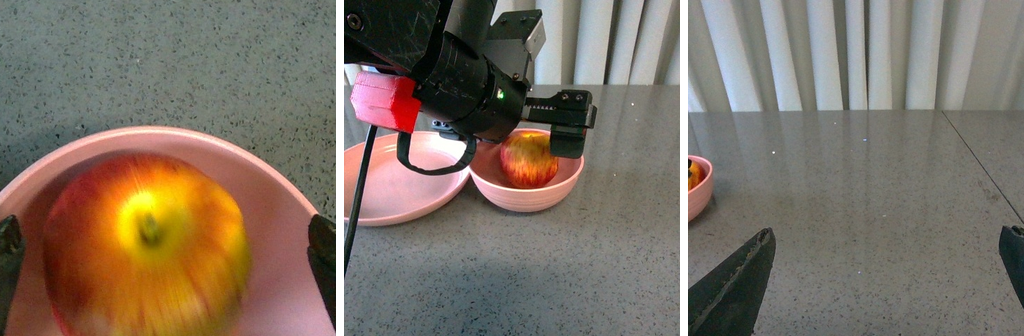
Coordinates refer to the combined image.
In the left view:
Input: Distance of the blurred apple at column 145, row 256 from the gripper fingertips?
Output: 1.1 cm.
